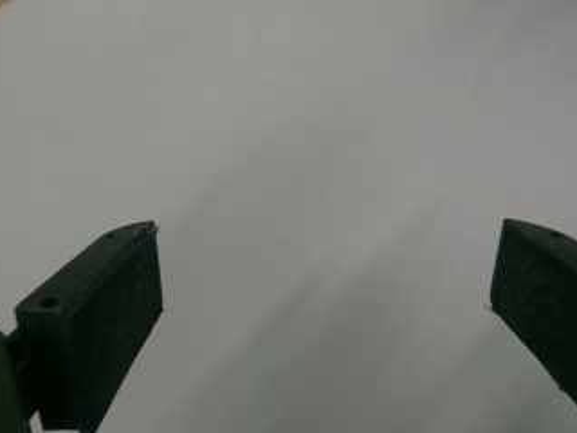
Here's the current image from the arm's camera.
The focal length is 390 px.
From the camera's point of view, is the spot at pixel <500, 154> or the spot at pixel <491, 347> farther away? I'd go with the spot at pixel <500, 154>.
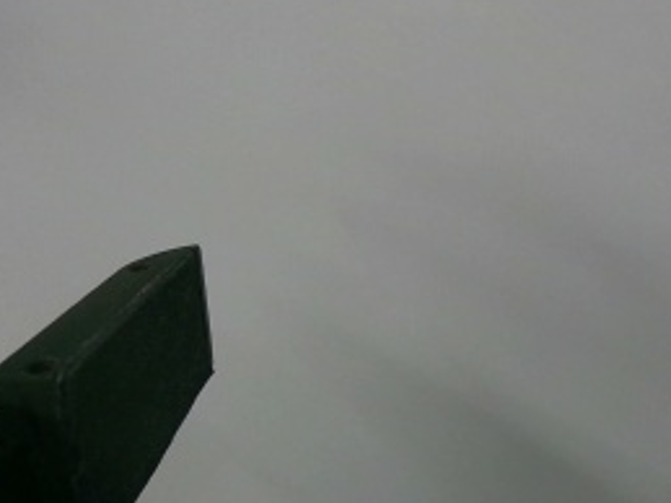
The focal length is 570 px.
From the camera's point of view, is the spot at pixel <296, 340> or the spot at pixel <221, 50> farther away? I'd go with the spot at pixel <221, 50>.
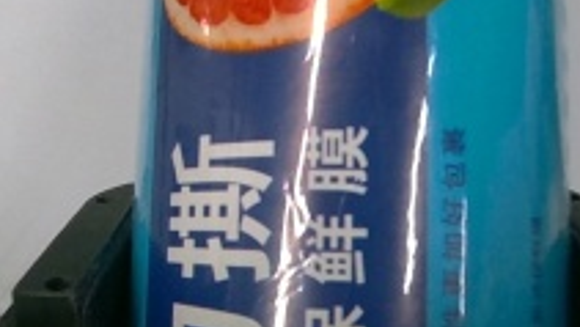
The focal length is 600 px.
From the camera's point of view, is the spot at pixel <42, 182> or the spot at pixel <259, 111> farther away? I'd go with the spot at pixel <42, 182>.
